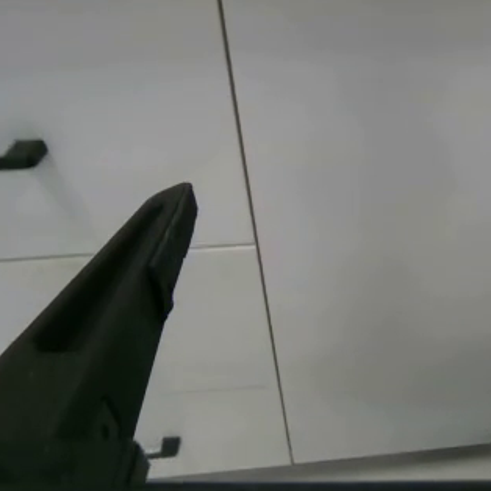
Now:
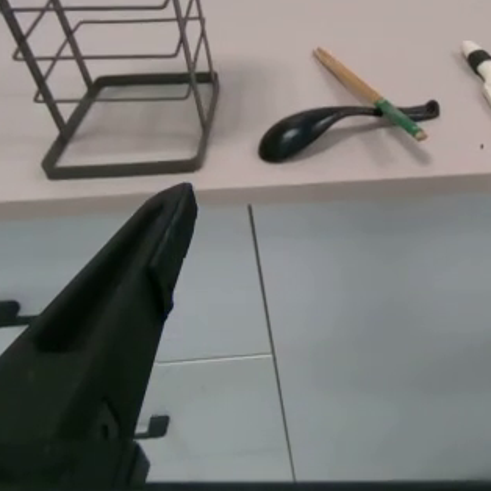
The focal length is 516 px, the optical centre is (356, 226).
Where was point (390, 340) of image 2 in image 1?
[398, 223]
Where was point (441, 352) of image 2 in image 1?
[461, 245]
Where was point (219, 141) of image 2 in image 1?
out of view
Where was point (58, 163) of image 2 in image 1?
out of view
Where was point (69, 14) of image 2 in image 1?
out of view
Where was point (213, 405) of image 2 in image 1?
[185, 320]
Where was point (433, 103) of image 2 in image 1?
out of view
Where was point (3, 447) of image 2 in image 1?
on the gripper
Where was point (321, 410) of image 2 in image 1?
[316, 330]
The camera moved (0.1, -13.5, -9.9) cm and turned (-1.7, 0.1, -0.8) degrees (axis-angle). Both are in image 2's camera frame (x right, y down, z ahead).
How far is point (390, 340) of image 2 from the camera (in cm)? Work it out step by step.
In image 1: (398, 223)
Lens distortion: small
With the camera's turn undone = (398, 223) rotated by (1.7, -0.1, 0.8) degrees = (397, 208)
Disparity in y = 208 − 340 = -132 px
Pixels from centre = 208 − 226 = -18 px
Depth = (focal length × move down − pixels from centre × move ahead) ÷ disparity = (516 × (-13.5) − (-18) × (-9.9)) ÷ (-132) = (-6966 − 178.2) ÷ (-132) = -7144.2 ÷ (-132) = 54.1 cm
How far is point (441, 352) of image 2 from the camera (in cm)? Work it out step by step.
In image 1: (461, 245)
Lens distortion: small
With the camera's turn undone = (461, 245) rotated by (1.7, -0.1, 0.8) degrees = (460, 231)
Disparity in y = 231 − 352 = -121 px
Pixels from centre = 231 − 226 = 5 px
Depth = (focal length × move down − pixels from centre × move ahead) ÷ disparity = (516 × (-13.5) − 5 × (-9.9)) ÷ (-121) = (-6966 − (-49.5)) ÷ (-121) = -6916.5 ÷ (-121) = 57.2 cm
